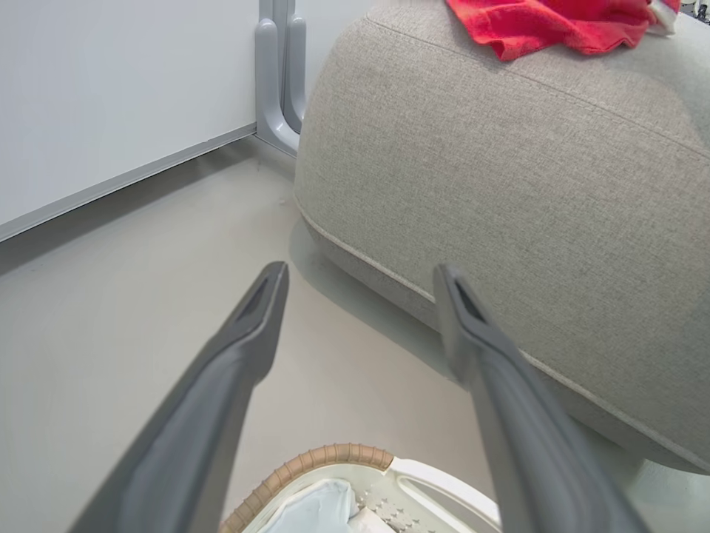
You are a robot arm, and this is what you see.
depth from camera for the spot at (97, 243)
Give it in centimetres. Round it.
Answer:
47 centimetres
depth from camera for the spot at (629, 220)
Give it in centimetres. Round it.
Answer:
24 centimetres
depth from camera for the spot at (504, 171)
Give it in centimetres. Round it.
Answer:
27 centimetres
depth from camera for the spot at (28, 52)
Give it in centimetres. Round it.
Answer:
31 centimetres
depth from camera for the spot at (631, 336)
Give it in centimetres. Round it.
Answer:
28 centimetres
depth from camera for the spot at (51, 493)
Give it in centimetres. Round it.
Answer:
29 centimetres
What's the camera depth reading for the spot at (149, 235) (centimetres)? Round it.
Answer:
50 centimetres
